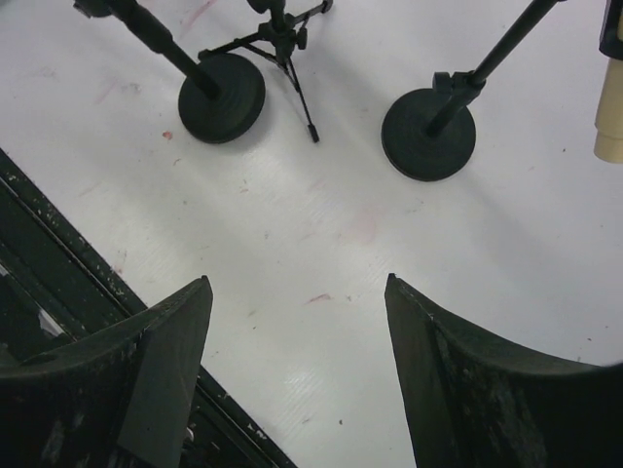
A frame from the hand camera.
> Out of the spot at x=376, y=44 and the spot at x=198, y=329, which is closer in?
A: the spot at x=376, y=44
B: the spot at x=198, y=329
B
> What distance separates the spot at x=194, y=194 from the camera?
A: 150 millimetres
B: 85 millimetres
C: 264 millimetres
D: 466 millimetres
D
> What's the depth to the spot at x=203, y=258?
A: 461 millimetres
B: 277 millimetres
A
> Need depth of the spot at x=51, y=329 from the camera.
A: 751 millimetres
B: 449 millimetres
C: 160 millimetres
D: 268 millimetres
B
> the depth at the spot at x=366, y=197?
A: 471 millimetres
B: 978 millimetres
A
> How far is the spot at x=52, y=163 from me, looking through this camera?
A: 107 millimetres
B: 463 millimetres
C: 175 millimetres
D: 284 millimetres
B
